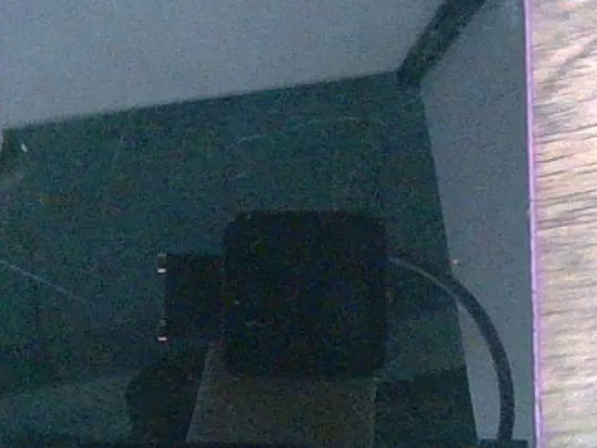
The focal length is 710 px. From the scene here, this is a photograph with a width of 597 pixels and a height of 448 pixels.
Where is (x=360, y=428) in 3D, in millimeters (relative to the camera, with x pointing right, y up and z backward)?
(8, -25, -88)

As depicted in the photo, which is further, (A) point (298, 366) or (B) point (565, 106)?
(B) point (565, 106)

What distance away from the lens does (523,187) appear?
0.302ft

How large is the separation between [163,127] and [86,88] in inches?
0.44

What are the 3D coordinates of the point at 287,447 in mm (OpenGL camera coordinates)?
(-1, -28, -87)

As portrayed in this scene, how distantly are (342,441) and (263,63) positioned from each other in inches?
1.91

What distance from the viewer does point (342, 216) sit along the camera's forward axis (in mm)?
91

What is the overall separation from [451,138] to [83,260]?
0.049 metres

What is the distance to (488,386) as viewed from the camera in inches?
3.51

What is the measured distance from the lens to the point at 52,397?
86 millimetres

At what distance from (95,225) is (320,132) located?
3.1 cm

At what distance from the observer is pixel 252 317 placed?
8.9 cm

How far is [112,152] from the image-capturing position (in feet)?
0.296

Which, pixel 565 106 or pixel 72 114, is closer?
pixel 72 114

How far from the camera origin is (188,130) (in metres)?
0.091

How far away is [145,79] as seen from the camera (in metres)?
0.091

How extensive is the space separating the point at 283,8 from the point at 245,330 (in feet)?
0.135

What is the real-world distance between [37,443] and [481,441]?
0.181 ft

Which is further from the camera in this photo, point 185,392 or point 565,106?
point 565,106

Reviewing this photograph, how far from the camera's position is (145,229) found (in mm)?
89

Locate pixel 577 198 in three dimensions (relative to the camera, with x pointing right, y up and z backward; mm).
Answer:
(44, 4, -116)
